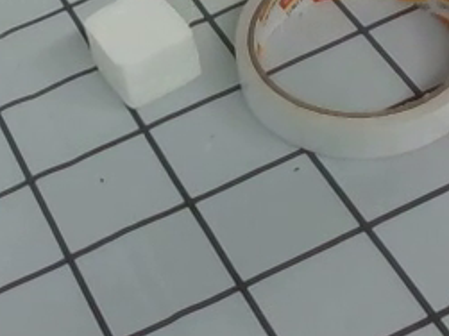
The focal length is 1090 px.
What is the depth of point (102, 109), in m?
0.432
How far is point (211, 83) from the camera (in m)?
0.430
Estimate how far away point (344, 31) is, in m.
0.435
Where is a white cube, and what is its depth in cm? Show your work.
Pixel: (142, 42)
Edges: (117, 1), (168, 92)
Apparent size = √((168 - 117)² + (92 - 1)²) = 104 px
Real size ≈ 4.1 cm
Depth = focal length × real size / apparent size = 1090 × 4.1 / 104 = 43.0 cm
